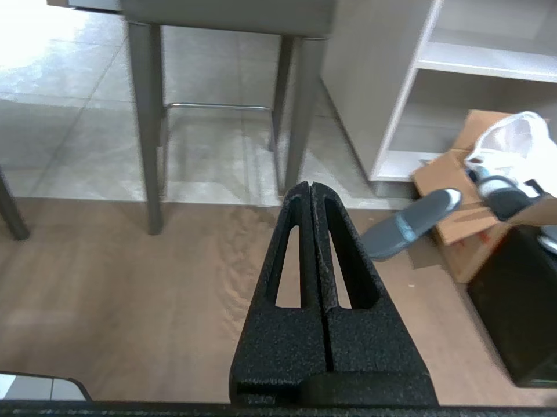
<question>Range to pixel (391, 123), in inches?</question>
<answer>Estimated at 40 in.</answer>
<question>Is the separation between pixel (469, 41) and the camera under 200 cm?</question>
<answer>yes</answer>
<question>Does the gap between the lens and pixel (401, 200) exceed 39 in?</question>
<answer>yes</answer>
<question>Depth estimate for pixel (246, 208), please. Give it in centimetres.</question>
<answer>Somewhere near 113 cm.</answer>
